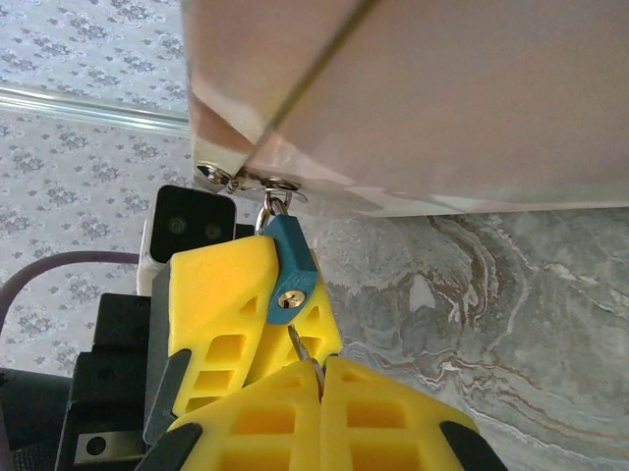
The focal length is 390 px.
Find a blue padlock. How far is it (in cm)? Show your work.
Location: (288, 260)
Opposite edges: (289, 215), (294, 317)
Size in pixels = sqrt((294 - 289)**2 + (317 - 215)**2) = 102 px
Actual size ~ 3.0 cm
Depth = focal length * actual size / size in pixels = 390 * 3.0 / 102 = 11.5 cm
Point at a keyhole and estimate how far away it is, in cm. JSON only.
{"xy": [287, 300], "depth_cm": 10.9}
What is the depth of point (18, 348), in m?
0.60
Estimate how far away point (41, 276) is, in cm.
64.3
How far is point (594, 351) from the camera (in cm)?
10.3
